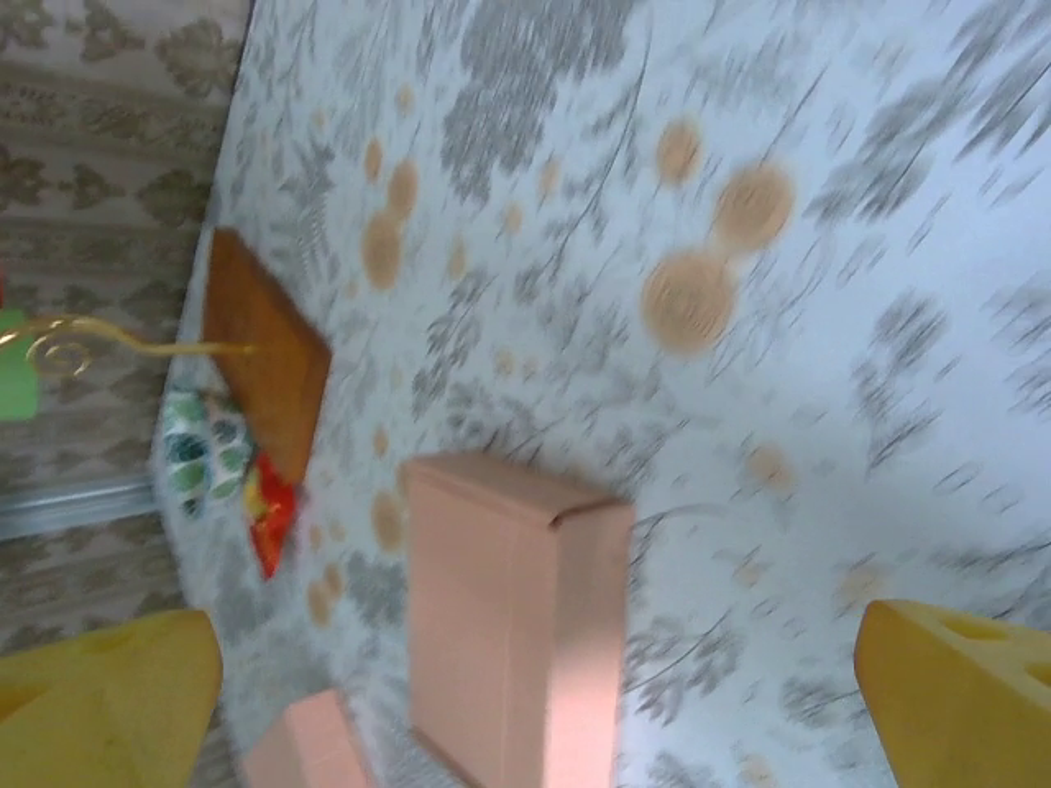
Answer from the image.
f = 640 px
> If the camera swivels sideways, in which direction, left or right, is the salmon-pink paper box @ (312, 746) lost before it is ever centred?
right
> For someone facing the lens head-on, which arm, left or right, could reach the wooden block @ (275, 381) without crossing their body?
right
